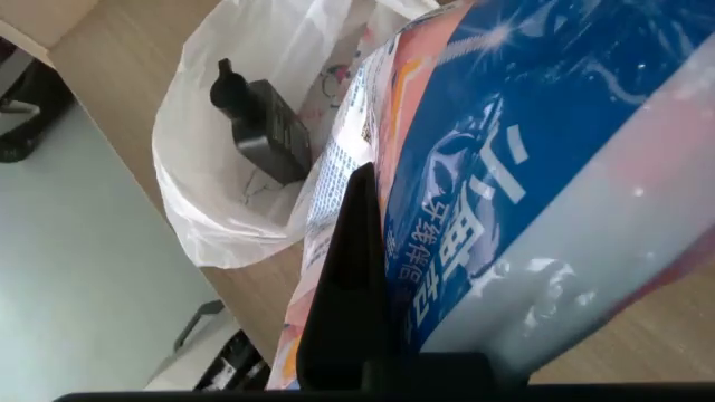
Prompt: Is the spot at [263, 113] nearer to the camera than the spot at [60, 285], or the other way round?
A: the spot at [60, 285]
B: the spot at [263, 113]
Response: B: the spot at [263, 113]

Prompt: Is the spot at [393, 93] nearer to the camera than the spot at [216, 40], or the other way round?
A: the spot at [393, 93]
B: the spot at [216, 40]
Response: A: the spot at [393, 93]

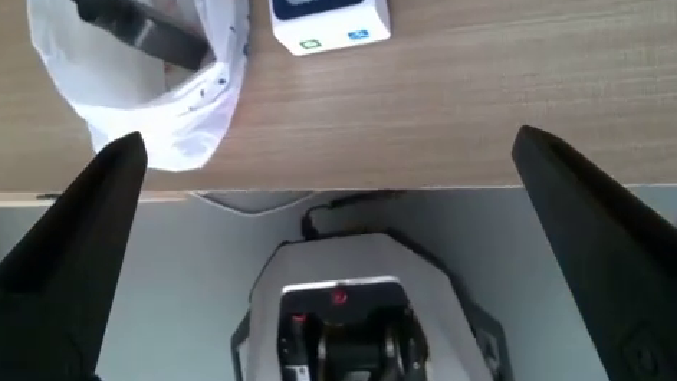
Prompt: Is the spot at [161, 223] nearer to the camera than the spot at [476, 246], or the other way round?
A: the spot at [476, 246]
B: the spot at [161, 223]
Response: A: the spot at [476, 246]

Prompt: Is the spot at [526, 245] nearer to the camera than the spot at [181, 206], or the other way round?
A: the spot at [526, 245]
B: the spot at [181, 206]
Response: A: the spot at [526, 245]

